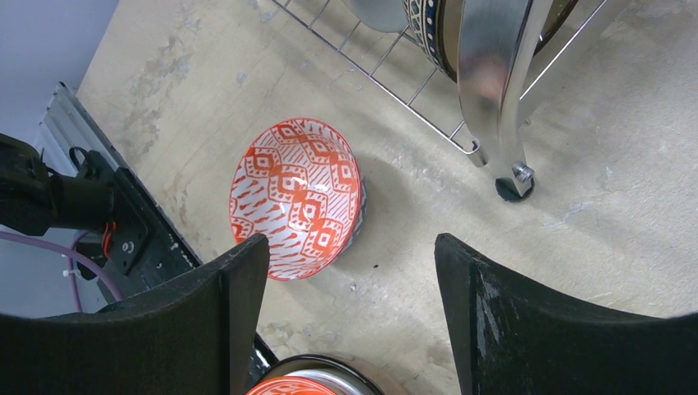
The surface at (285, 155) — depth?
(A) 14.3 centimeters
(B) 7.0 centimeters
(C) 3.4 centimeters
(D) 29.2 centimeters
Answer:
D
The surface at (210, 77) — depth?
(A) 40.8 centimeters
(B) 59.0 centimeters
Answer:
A
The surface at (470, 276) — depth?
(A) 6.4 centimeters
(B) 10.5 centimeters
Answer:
B
